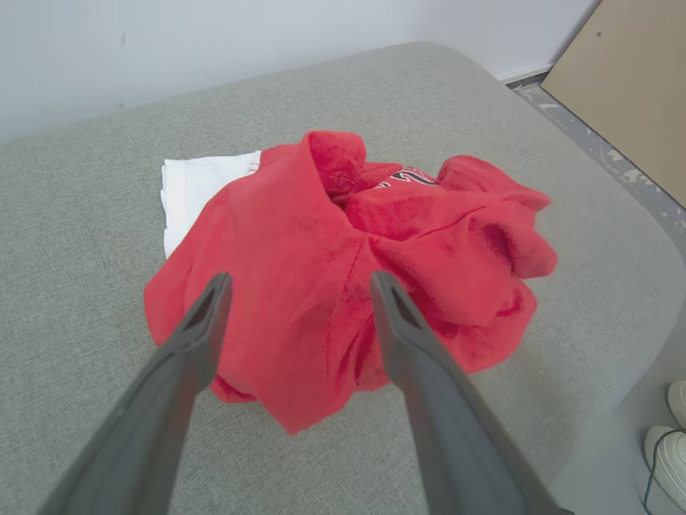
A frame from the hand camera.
1. Given point column 121, row 28 and point column 280, row 458, return the one closer to the camera.
A. point column 280, row 458
B. point column 121, row 28
A
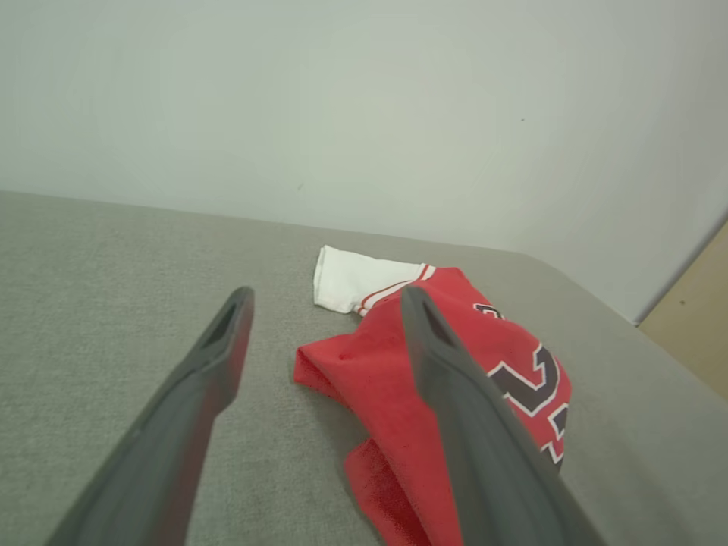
2. Given point column 133, row 403 and point column 307, row 141, return the one closer to the camera.
A. point column 133, row 403
B. point column 307, row 141
A
